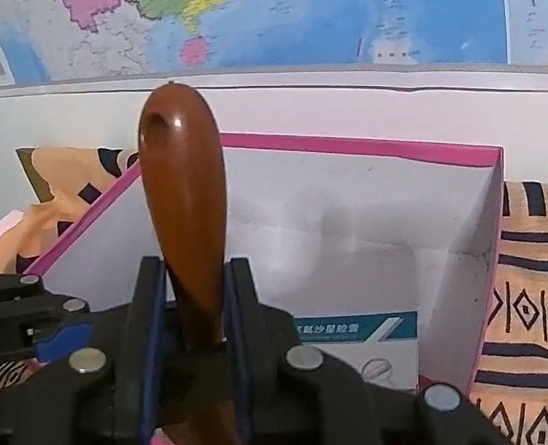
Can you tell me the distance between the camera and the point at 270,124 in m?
0.416

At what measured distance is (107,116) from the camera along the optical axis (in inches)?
20.47

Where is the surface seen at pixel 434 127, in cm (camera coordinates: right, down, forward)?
(13.0, -7.1, 34.3)

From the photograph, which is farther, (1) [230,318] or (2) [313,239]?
(2) [313,239]

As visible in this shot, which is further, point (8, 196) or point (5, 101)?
point (8, 196)

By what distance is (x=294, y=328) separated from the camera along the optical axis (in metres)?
0.097

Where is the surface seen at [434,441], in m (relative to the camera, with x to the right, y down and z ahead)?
(0.027, 0.036, 0.065)

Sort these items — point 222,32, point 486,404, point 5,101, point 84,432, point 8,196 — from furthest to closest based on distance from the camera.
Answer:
point 8,196, point 5,101, point 222,32, point 486,404, point 84,432

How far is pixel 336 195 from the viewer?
1.214 feet

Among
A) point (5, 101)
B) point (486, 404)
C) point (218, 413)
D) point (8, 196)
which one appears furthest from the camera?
point (8, 196)

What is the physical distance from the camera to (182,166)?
0.340 feet

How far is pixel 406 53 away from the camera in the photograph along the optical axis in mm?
313

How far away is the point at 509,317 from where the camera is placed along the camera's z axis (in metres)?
0.301

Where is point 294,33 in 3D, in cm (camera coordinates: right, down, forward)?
(2.0, -14.9, 34.3)

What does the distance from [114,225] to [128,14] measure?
21.2 centimetres

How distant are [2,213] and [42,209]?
477 mm

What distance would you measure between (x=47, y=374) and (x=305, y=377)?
4.6cm

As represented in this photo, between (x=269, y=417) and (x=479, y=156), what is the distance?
262mm

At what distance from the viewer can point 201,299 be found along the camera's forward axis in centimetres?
11.9

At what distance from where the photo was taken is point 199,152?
0.344 ft

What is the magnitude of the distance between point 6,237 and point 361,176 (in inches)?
18.14
